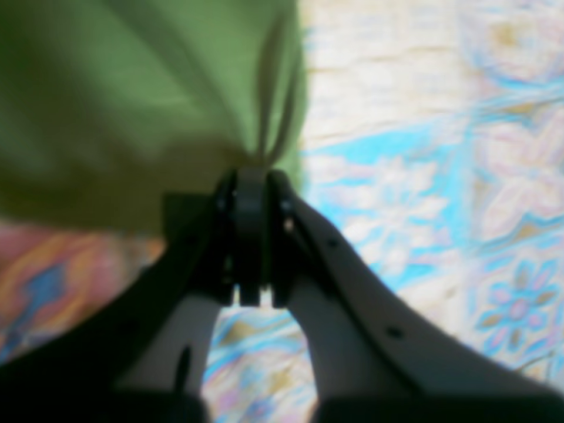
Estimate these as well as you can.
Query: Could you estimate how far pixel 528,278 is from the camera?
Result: Roughly 21.9 centimetres
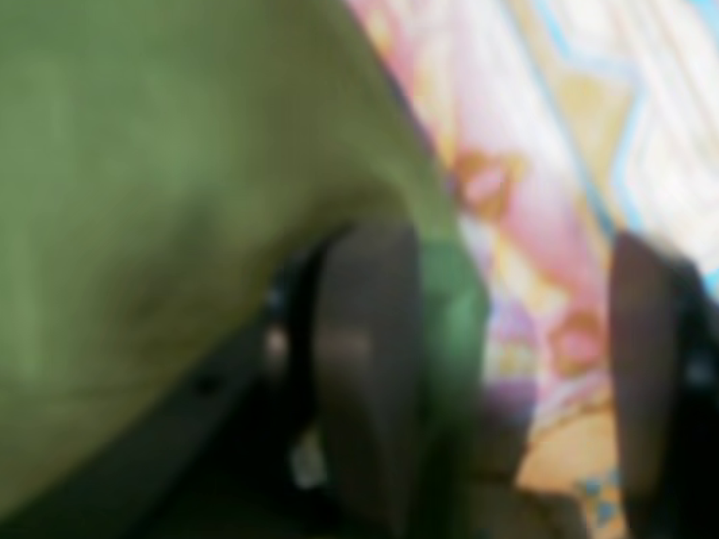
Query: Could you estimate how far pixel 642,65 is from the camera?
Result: Roughly 12.6 centimetres
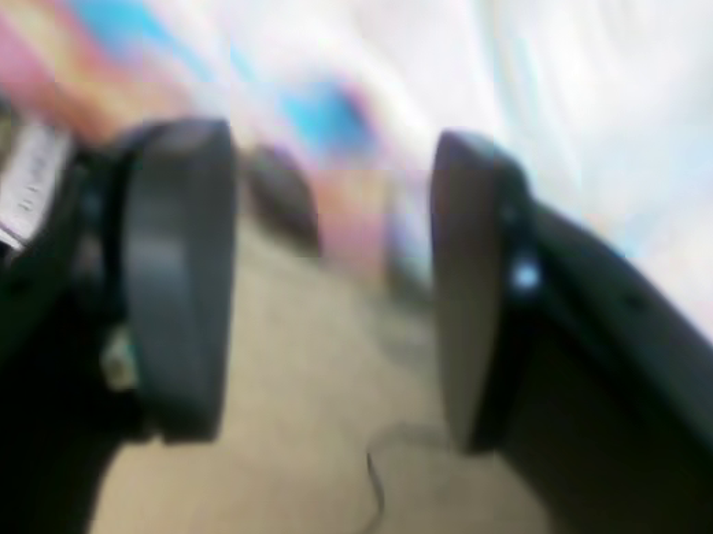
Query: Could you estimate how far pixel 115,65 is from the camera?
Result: Roughly 13.3 centimetres
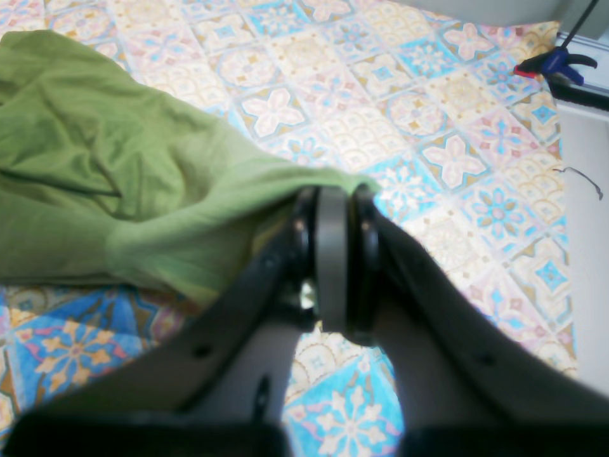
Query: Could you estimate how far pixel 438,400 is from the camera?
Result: Roughly 6.1 centimetres
